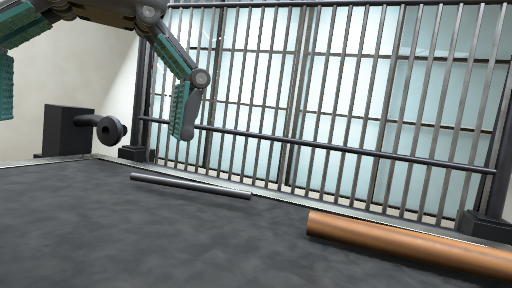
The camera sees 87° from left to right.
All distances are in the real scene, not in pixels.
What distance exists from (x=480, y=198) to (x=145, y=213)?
3.368 feet

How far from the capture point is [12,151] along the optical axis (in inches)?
96.91

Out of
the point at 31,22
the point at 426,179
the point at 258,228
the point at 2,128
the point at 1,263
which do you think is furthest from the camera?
the point at 2,128

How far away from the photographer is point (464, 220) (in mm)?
874

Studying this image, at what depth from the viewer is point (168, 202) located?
0.684m

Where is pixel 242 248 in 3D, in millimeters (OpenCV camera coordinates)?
(-25, 192, 496)

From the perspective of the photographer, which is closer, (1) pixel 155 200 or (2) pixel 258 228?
(2) pixel 258 228

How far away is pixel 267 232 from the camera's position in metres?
0.581

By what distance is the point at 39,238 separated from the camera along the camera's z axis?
440 millimetres

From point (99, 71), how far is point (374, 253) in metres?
3.494

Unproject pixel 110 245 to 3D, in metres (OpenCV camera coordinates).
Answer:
(-0.241, 0.168, 0.447)

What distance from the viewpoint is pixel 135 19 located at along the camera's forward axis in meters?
0.198

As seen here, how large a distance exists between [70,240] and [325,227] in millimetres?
460

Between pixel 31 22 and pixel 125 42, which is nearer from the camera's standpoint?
pixel 31 22

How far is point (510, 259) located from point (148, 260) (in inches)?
23.53

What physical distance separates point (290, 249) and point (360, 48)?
2.485ft

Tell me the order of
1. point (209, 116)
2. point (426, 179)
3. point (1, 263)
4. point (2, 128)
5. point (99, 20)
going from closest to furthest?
point (99, 20) → point (1, 263) → point (426, 179) → point (2, 128) → point (209, 116)

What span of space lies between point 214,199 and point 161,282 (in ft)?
1.272

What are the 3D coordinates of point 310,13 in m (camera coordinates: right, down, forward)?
(0.589, -1.410, 2.913)

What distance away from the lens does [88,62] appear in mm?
3009

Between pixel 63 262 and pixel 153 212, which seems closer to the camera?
pixel 63 262

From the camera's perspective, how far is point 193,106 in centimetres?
20.8

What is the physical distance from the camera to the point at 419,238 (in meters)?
0.502
